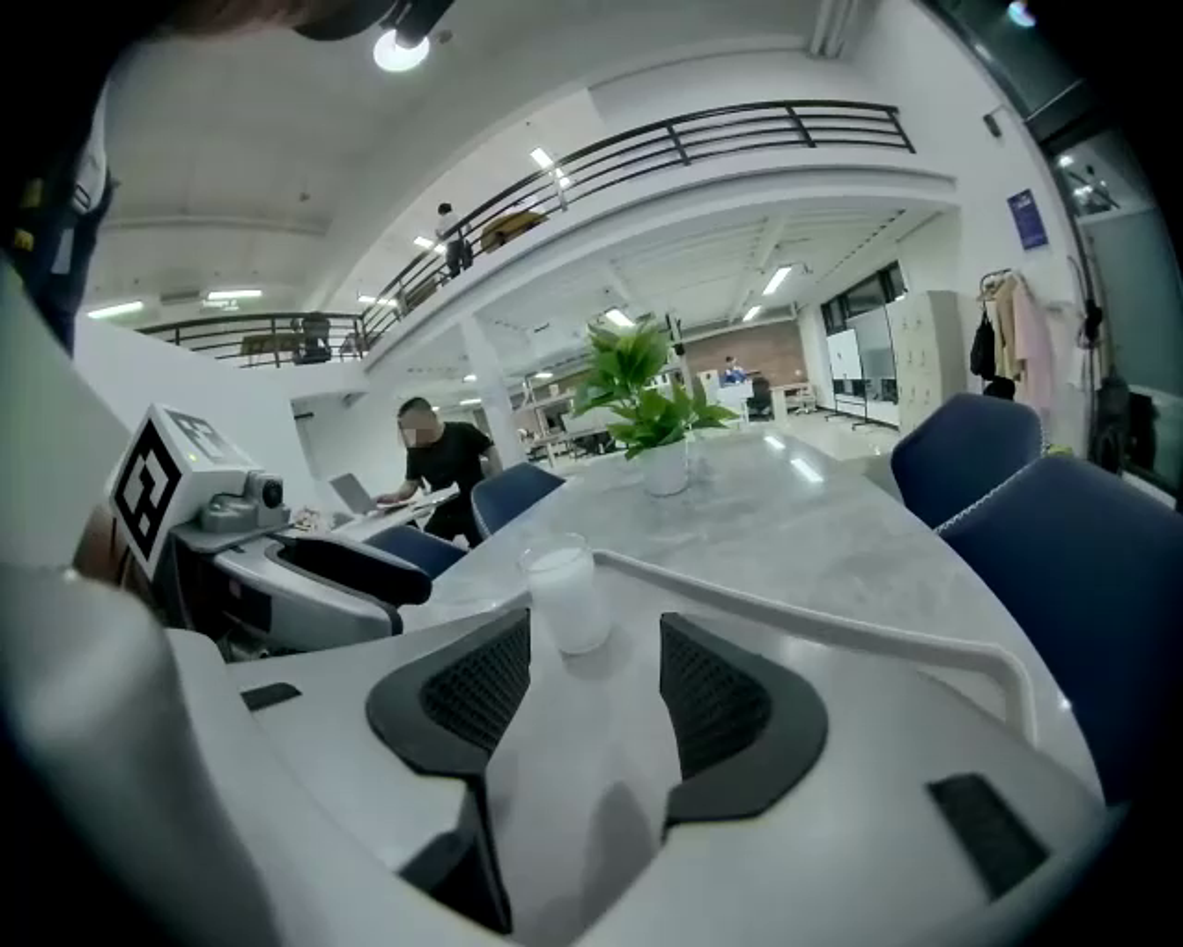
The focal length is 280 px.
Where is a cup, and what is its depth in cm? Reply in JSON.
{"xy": [564, 594], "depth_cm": 18.2}
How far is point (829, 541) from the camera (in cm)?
23.8
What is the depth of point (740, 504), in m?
0.383
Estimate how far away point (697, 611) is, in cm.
20.3
